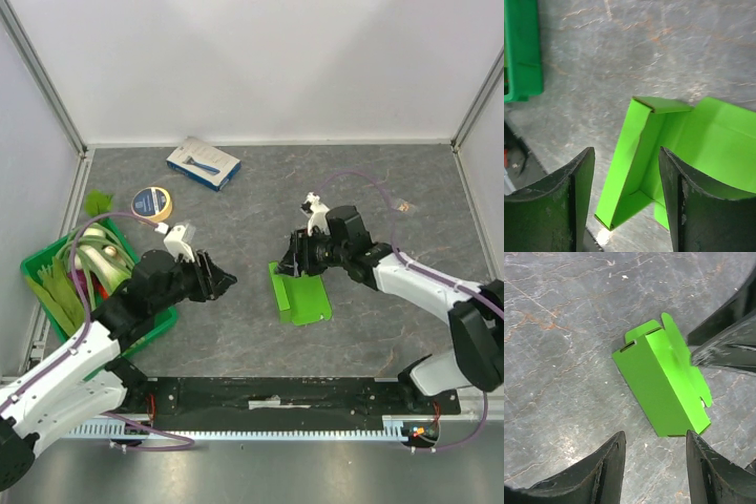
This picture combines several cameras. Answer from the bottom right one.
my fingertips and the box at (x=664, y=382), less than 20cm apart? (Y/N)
Y
